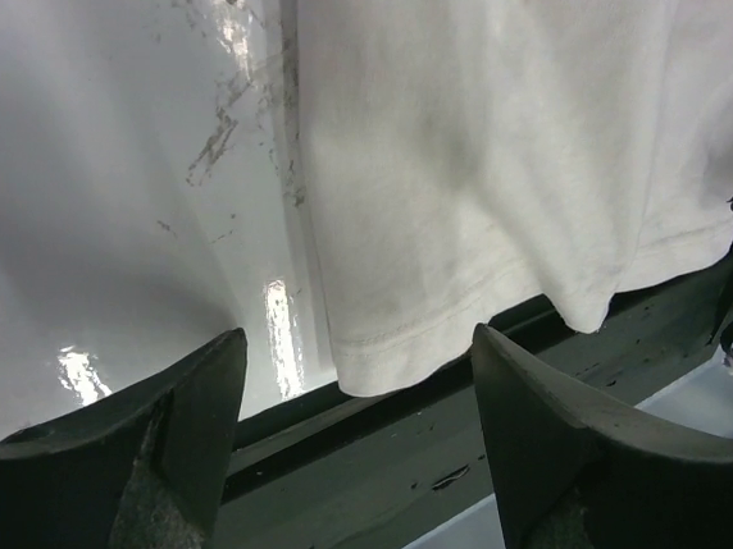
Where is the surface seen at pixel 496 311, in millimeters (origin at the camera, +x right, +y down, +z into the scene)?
(52, 15, 204)

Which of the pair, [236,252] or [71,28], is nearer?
[71,28]

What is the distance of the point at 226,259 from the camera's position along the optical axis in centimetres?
13.7

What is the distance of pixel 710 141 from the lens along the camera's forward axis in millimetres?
226

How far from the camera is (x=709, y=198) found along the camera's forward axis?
22.7 centimetres

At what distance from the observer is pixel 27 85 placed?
0.095 metres

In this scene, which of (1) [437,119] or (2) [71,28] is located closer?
(2) [71,28]

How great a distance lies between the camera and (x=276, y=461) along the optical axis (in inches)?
7.78

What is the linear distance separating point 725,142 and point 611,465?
8.96 inches

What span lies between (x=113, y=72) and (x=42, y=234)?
39mm

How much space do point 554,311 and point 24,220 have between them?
0.220 meters

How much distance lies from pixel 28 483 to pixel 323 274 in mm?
105

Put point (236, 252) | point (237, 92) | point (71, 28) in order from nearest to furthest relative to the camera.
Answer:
point (71, 28) → point (237, 92) → point (236, 252)

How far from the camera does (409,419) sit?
0.225 m

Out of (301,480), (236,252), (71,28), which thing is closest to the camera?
(71,28)

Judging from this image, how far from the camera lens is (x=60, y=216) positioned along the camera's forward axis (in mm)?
110

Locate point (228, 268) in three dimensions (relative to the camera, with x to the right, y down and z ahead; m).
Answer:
(-0.038, -0.002, 0.139)

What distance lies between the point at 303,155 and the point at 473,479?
22.6 cm

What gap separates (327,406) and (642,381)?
0.832ft

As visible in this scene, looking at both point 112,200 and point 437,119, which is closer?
point 112,200

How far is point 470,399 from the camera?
243 mm

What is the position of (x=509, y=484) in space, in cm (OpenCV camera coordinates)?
(3.2, 4.8, 11.3)

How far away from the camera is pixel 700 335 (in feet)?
1.167
